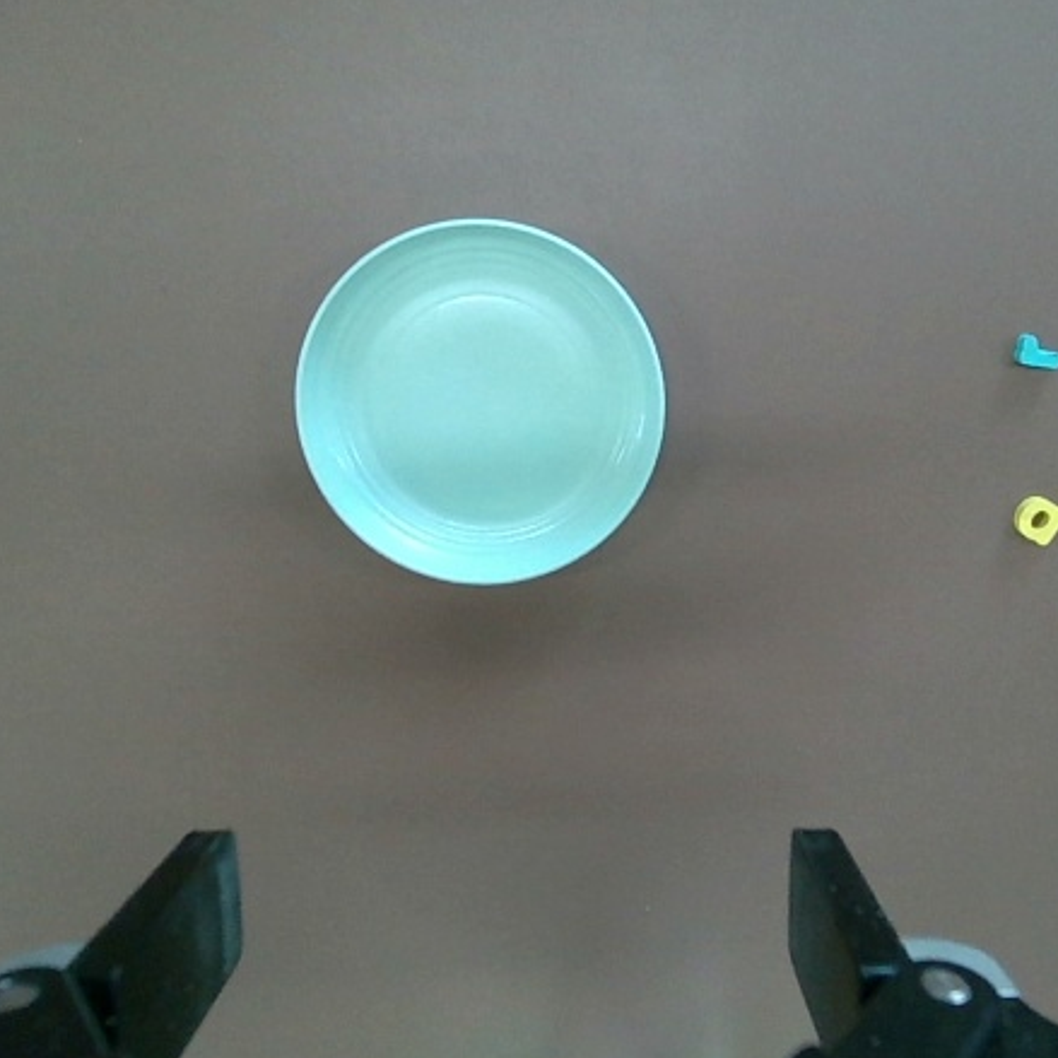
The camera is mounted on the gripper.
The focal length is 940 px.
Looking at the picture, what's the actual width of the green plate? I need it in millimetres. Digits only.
197
